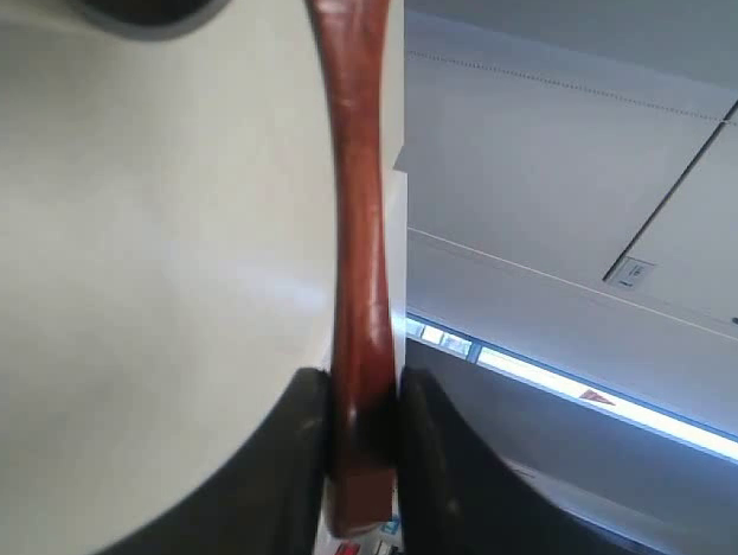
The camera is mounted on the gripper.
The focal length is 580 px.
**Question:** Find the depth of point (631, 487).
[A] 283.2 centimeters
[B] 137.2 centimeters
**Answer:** A

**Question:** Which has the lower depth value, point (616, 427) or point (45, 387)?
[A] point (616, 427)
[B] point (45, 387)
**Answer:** B

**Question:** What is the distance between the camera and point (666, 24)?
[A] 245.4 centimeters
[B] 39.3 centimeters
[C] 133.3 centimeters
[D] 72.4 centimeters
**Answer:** D

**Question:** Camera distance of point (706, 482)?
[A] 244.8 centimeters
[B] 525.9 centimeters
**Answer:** A

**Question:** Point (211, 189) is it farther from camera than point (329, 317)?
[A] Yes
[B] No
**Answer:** B

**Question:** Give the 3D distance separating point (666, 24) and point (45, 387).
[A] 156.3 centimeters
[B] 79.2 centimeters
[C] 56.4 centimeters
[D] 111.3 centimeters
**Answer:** B

